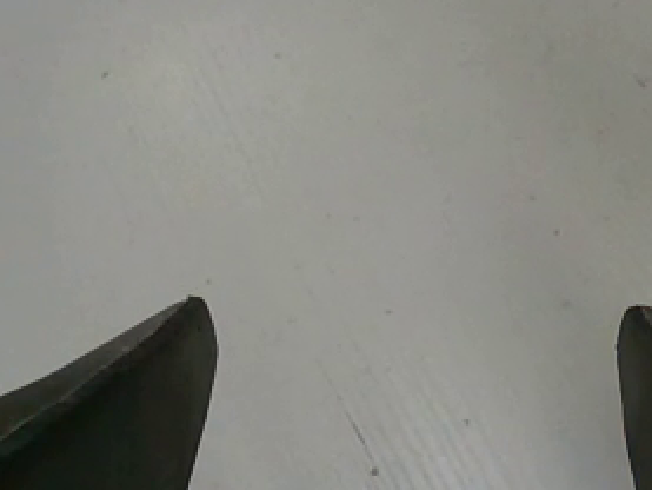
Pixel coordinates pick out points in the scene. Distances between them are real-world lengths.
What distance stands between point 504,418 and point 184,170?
149 mm

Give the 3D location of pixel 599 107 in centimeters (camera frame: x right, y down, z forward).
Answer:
(9.1, -4.6, 29.9)

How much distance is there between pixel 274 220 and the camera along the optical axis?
0.335m

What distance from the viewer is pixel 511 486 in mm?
289

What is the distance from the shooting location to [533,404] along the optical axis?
0.953 feet

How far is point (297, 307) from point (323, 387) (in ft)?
0.096

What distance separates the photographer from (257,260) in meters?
0.334

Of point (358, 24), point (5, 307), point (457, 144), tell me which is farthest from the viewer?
point (5, 307)

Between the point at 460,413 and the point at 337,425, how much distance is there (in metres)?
0.042

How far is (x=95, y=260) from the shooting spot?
0.358m

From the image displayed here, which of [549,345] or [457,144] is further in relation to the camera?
[457,144]

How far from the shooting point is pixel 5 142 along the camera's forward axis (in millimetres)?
382

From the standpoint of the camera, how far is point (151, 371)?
125 millimetres

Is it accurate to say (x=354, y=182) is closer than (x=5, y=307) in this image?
Yes

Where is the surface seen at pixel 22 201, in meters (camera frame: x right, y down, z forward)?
(-0.116, -0.017, 0.374)

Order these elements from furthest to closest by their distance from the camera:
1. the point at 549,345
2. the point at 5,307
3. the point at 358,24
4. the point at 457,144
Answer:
the point at 5,307, the point at 358,24, the point at 457,144, the point at 549,345

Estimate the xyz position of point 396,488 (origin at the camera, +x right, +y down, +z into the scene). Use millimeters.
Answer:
(24, 79, 302)

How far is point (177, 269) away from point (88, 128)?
0.230 feet

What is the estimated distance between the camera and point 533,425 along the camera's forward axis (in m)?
0.289

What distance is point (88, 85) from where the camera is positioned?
37.3 centimetres

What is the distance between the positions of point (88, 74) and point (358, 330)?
6.01 inches

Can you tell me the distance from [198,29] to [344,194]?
91 mm

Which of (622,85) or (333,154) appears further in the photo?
(333,154)
